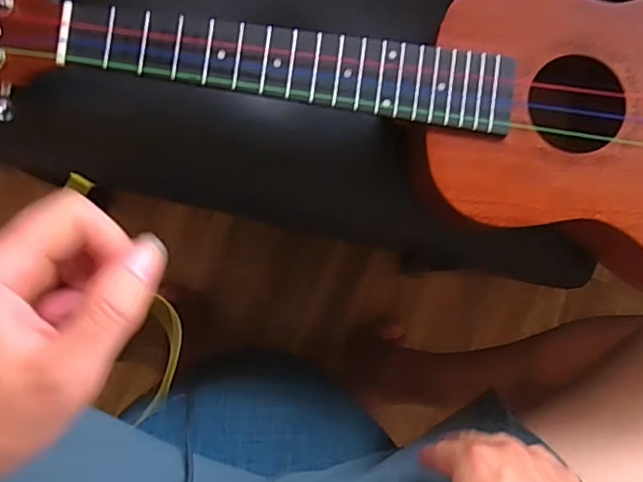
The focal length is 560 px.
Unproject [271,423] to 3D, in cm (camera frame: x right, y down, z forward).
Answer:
(-4.4, 16.1, 49.8)

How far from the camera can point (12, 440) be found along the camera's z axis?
0.203 m

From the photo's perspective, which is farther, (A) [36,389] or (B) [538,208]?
(B) [538,208]

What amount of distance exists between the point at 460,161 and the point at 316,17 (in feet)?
0.536

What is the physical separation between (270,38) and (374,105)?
0.072 metres

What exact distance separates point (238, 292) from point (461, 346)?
0.381 meters

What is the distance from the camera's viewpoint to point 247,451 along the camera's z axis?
1.607 ft

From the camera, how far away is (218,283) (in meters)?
0.930

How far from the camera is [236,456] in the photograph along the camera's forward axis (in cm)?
48.7

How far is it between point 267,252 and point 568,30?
0.661m

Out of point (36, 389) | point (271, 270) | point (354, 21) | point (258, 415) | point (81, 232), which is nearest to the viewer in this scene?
point (36, 389)

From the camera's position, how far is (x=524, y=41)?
0.337m

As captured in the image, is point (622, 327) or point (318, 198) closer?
point (318, 198)

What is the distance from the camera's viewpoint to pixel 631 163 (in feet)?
1.102

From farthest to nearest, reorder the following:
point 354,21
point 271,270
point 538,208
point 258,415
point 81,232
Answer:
point 271,270 > point 258,415 > point 354,21 > point 538,208 > point 81,232

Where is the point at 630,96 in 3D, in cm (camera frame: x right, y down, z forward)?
(18.7, -8.7, 33.8)

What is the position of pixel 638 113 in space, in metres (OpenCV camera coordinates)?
(0.191, -0.077, 0.337)

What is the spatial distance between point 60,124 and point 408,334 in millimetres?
689

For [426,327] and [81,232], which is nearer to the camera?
[81,232]

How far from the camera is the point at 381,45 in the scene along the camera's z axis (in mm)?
330

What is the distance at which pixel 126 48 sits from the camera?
0.329 metres

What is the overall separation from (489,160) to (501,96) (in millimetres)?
38

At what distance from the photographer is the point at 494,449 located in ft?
1.049
